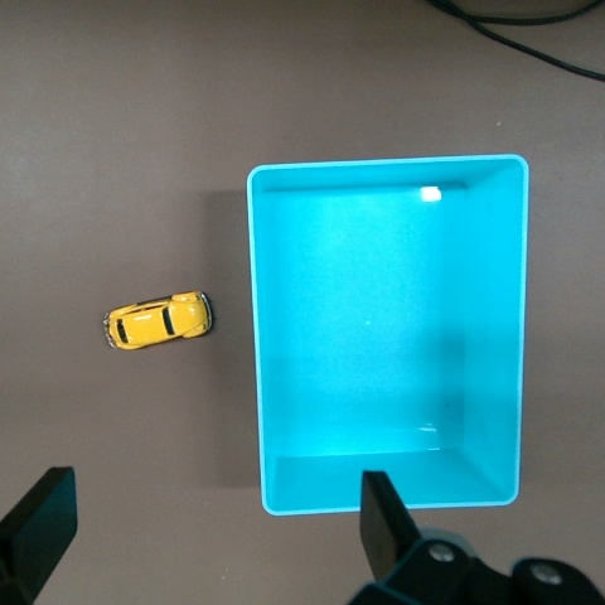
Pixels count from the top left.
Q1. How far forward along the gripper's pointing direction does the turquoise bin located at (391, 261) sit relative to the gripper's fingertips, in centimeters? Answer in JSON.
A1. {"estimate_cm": 36.3}

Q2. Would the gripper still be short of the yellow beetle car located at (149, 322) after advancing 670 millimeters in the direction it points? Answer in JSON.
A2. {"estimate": false}

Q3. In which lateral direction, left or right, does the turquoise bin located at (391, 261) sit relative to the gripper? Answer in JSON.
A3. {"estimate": "right"}

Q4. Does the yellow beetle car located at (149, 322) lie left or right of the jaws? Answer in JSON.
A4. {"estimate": "left"}

